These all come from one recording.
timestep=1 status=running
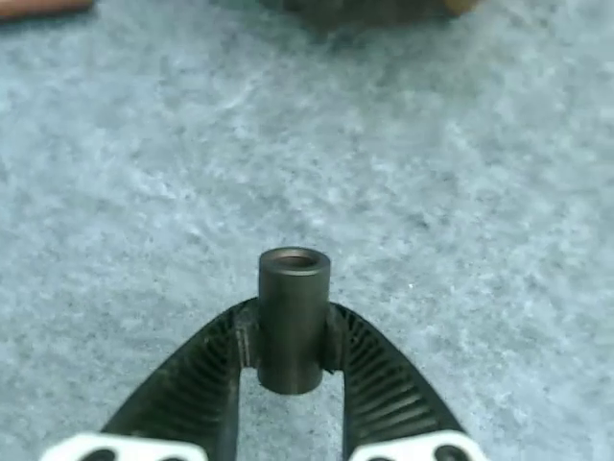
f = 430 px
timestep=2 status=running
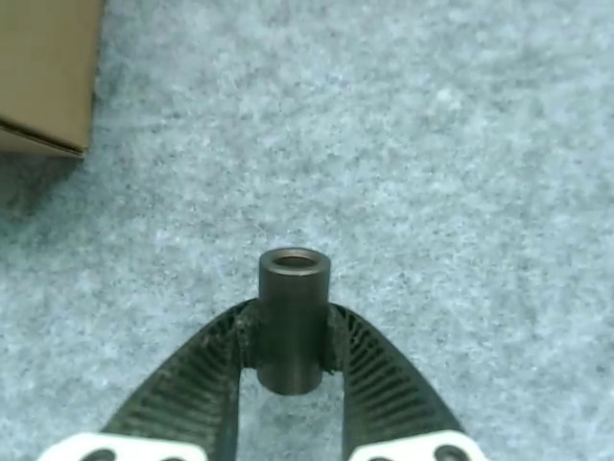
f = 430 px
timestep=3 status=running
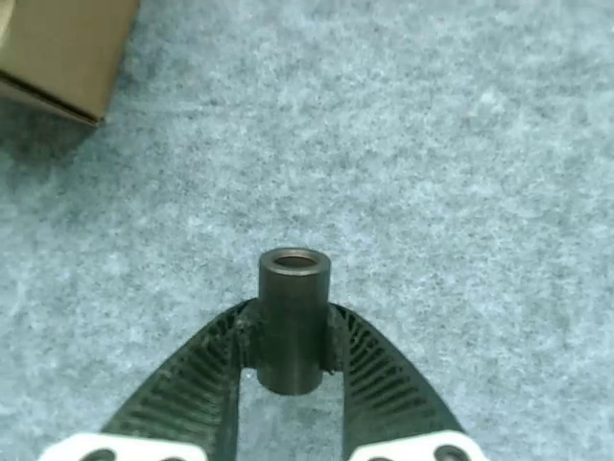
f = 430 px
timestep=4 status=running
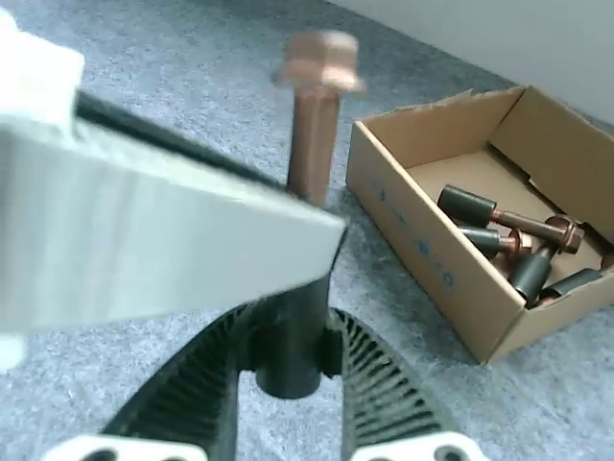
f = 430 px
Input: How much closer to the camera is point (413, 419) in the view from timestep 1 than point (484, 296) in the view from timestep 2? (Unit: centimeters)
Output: 6
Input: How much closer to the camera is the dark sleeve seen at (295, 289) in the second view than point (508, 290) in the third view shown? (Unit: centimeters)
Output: 3
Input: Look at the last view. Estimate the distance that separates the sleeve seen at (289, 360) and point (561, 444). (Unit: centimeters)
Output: 16
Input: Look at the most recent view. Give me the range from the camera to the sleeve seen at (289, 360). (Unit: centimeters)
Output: 11
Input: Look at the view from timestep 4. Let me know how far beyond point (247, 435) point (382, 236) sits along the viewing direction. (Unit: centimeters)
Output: 9
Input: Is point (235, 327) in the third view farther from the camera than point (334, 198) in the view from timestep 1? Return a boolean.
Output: false
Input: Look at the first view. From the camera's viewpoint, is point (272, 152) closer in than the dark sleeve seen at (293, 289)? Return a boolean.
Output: false
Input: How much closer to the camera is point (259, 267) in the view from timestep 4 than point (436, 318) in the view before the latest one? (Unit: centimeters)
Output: 6
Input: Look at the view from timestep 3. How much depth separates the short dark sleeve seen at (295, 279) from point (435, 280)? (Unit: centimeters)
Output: 4
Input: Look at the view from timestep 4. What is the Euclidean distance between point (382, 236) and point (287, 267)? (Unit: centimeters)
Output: 20
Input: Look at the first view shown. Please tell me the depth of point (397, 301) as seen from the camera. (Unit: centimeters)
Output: 15
